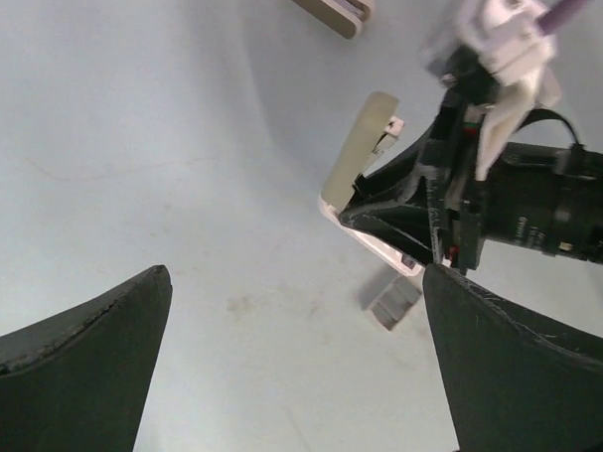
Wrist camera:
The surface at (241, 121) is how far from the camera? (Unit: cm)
The depth is 43.1 centimeters.

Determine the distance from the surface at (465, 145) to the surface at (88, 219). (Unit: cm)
They're about 31.2 centimeters apart.

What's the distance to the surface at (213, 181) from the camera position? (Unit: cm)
It's 40.5 centimeters away.

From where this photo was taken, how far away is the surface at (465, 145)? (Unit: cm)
20.8 centimeters or so.

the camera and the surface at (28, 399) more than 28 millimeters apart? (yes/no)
Yes

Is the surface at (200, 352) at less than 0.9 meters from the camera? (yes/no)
Yes

